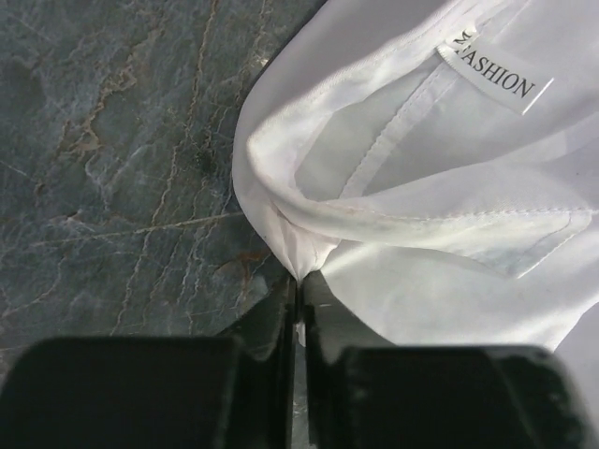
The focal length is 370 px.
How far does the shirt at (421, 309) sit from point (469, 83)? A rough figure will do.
roughly 4 in

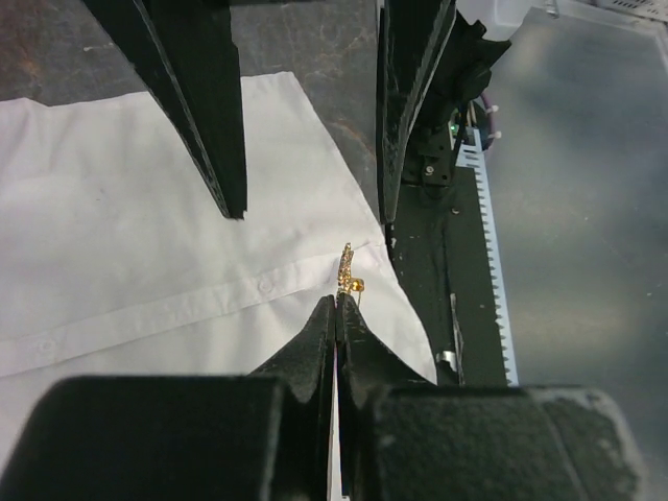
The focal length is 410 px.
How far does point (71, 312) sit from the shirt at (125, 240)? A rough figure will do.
roughly 3 in

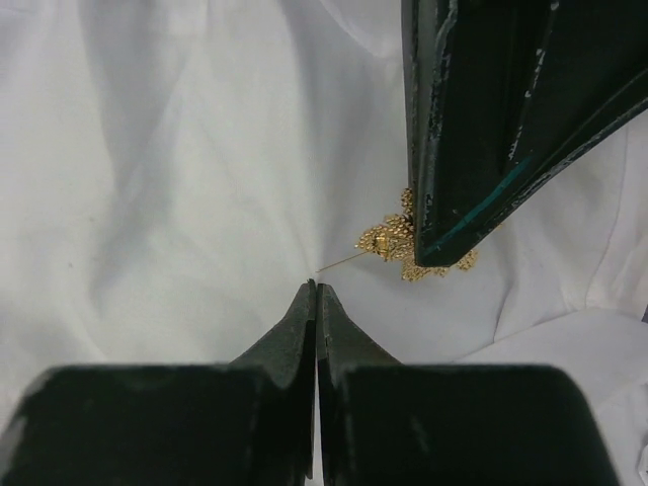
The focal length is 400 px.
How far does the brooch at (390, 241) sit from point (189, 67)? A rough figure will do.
roughly 4 in

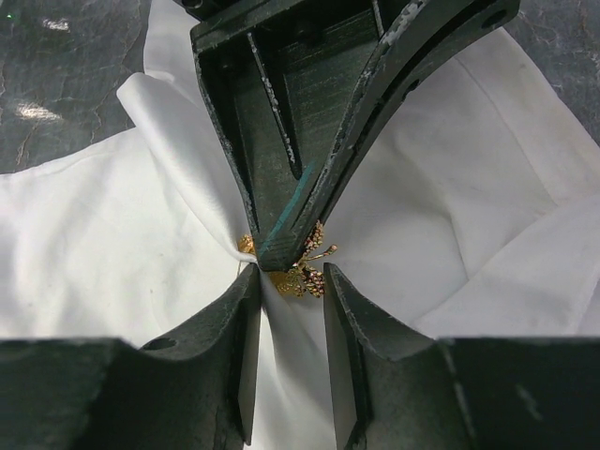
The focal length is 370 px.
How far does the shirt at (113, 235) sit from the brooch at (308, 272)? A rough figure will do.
roughly 5 in

